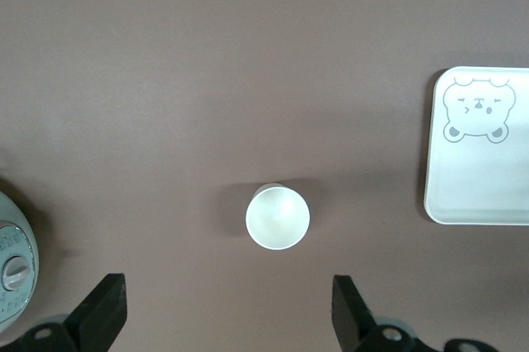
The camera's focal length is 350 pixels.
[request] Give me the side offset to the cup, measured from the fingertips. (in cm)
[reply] 4.6 cm to the right
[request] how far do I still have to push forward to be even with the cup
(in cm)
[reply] approximately 31.4 cm
